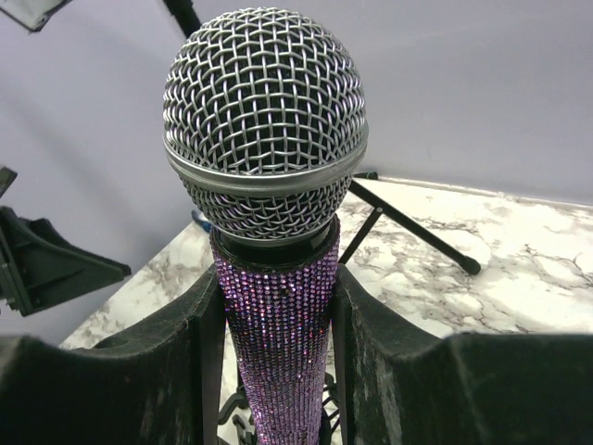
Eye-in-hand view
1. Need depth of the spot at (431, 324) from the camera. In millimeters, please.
Around 433 mm.
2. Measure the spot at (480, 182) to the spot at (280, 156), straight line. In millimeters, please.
Around 571 mm.
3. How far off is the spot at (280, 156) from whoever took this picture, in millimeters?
Around 74 mm.
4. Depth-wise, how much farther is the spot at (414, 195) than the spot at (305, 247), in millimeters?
Around 514 mm.
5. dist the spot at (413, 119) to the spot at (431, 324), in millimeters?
Around 316 mm.
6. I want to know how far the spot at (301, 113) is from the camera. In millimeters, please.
Around 73 mm.
